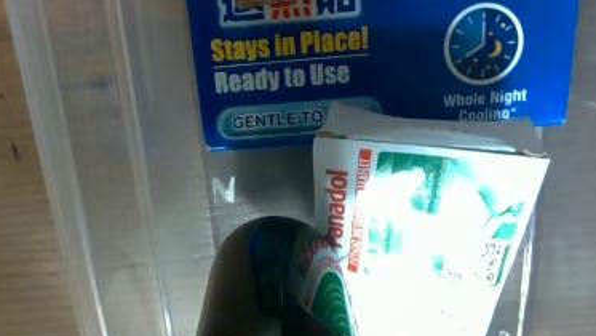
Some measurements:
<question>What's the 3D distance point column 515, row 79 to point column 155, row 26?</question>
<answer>10.8 cm</answer>
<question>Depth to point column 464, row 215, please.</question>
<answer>13.6 cm</answer>
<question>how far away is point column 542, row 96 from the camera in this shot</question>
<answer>14.4 cm</answer>
